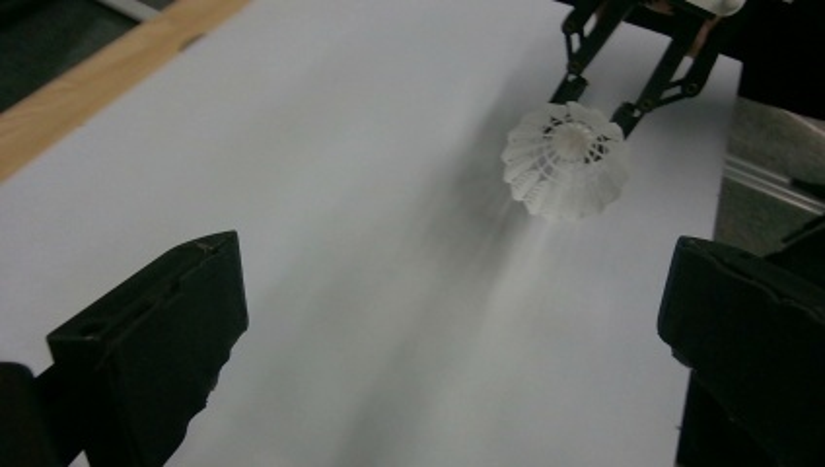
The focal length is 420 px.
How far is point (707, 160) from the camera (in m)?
0.375
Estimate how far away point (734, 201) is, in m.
1.236
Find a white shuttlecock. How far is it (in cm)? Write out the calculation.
Location: (565, 152)
Opposite edges: (507, 164), (625, 156)
Span in pixels = √((625 - 507)² + (164 - 156)²) = 118 px
True span ≈ 7.0 cm
Distance from the camera = focal length × true span / span in pixels = 420 × 7.0 / 118 = 24.9 cm
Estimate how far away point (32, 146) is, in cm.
34.9
